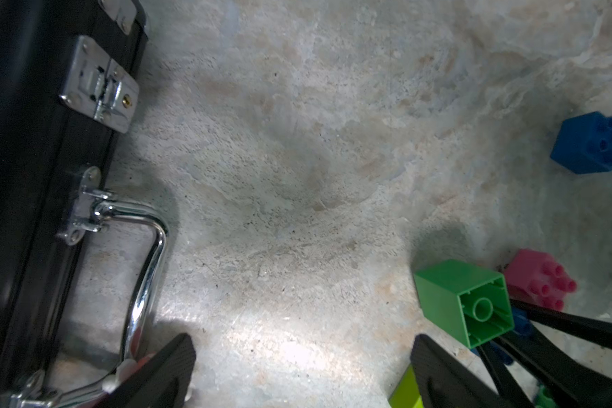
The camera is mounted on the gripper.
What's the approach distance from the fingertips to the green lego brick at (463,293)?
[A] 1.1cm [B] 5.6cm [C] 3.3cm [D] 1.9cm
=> C
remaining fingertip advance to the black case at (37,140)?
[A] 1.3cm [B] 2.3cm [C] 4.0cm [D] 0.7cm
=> B
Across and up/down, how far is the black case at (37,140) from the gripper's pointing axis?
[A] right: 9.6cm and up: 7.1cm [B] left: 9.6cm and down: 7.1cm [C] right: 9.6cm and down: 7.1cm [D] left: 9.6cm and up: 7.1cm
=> D
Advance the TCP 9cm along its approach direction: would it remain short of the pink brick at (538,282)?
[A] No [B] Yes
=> A
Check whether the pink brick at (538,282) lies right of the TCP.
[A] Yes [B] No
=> A
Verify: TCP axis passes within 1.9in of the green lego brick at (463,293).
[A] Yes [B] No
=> B
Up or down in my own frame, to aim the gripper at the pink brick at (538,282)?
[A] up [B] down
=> B
